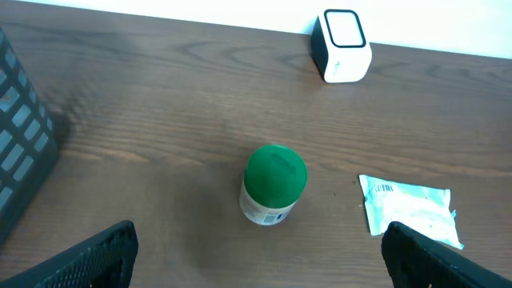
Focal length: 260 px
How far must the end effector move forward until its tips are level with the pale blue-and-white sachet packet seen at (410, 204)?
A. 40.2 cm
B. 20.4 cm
B. 20.4 cm
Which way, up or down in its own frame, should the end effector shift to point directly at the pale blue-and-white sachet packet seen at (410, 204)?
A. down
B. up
A. down
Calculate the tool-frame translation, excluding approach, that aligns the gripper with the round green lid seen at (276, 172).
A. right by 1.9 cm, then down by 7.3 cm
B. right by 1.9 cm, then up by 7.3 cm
A. right by 1.9 cm, then down by 7.3 cm
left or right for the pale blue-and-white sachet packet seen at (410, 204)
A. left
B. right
B. right
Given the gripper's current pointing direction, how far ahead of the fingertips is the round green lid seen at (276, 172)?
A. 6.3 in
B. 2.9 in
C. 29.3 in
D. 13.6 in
A. 6.3 in
